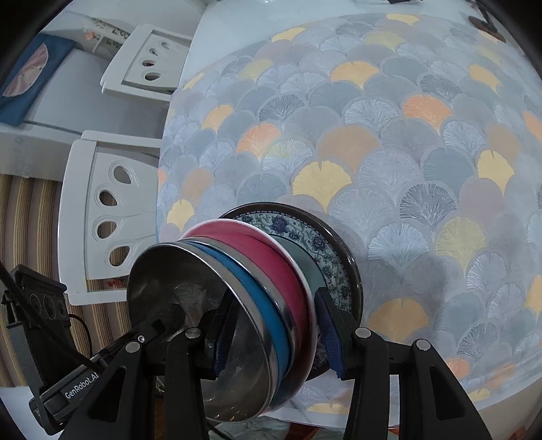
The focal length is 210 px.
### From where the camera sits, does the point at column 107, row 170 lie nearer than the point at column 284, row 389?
No

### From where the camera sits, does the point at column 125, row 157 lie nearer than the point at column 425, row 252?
No

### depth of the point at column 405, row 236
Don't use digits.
Six inches

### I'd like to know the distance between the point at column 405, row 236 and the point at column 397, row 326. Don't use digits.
Three inches

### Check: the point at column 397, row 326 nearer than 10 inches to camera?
Yes

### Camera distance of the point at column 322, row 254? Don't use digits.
Six inches

